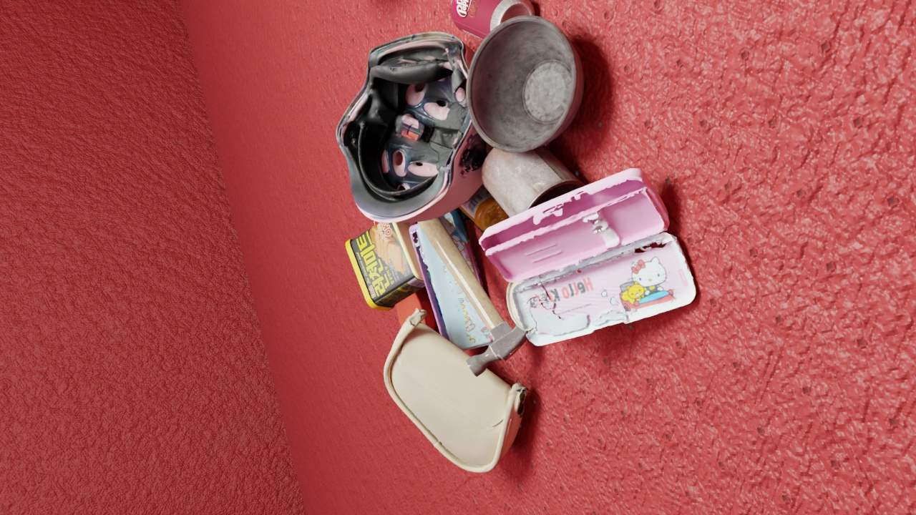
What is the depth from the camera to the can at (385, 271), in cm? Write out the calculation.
Edges: (373, 225), (400, 301)
Physical size across the view: about 13.4 cm
Size in the image = sqrt((400 - 373)^2 + (301 - 225)^2) = 81 px
Focal length: about 660 px
Depth = focal length * physical size / size in the image = 660 * 13.4 / 81 = 109.2 cm
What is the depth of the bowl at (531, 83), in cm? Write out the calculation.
Edges: (525, 15), (525, 151)
Physical size across the view: about 15.3 cm
Size in the image = 151 - 15 = 136 px
Depth = focal length * physical size / size in the image = 660 * 15.3 / 136 = 74.2 cm
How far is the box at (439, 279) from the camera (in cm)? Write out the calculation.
Edges: (442, 219), (482, 346)
Physical size across the view: about 21.1 cm
Size in the image = sqrt((482 - 442)^2 + (346 - 219)^2) = 133 px
Depth = focal length * physical size / size in the image = 660 * 21.1 / 133 = 104.7 cm
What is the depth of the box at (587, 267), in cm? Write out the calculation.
Edges: (508, 310), (678, 241)
Physical size across the view: about 19.4 cm
Size in the image = sqrt((678 - 508)^2 + (310 - 241)^2) = 183 px
Depth = focal length * physical size / size in the image = 660 * 19.4 / 183 = 70.0 cm
